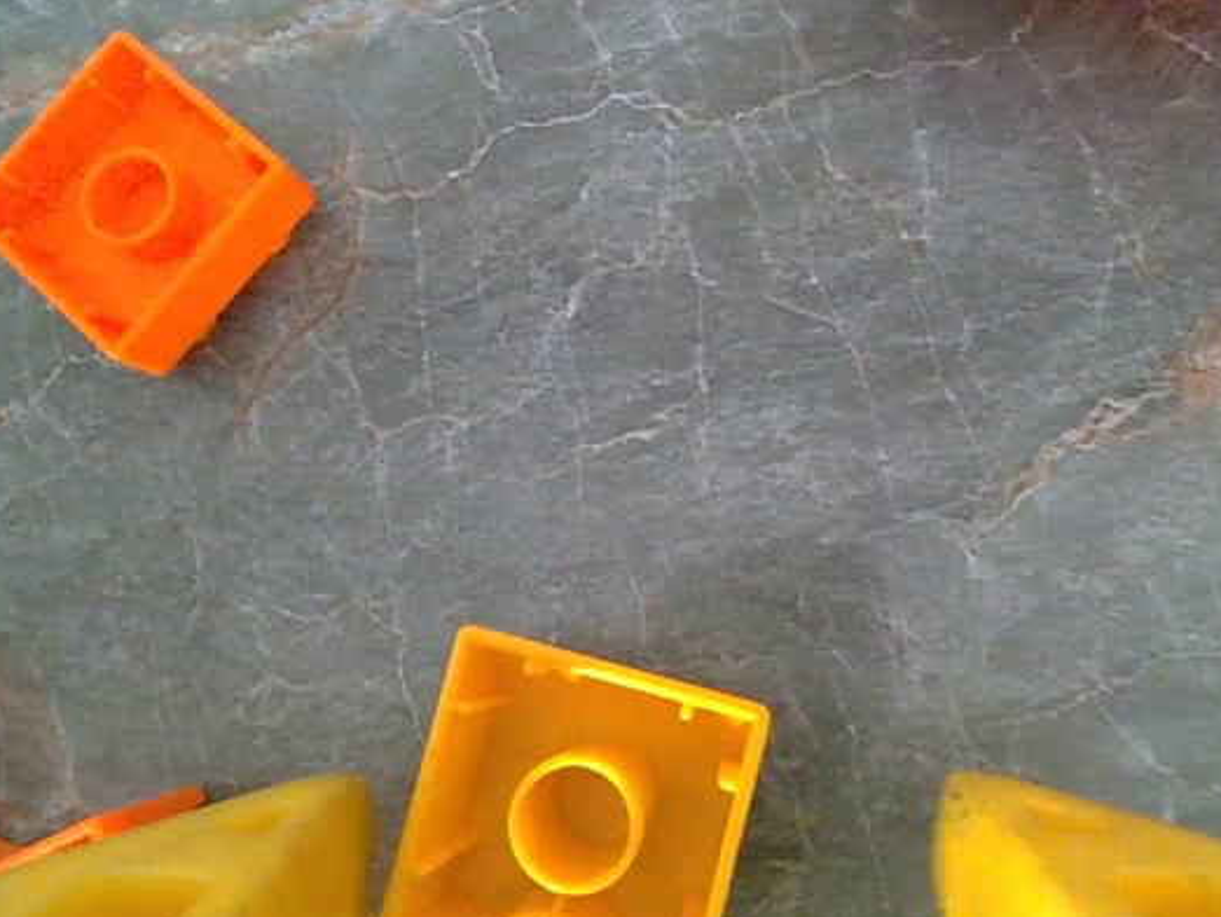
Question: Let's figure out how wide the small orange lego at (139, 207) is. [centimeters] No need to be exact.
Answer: 3 cm.

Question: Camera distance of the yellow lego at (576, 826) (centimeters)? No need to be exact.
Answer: 10 cm.

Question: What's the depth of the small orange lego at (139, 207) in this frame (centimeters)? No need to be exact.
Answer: 12 cm.

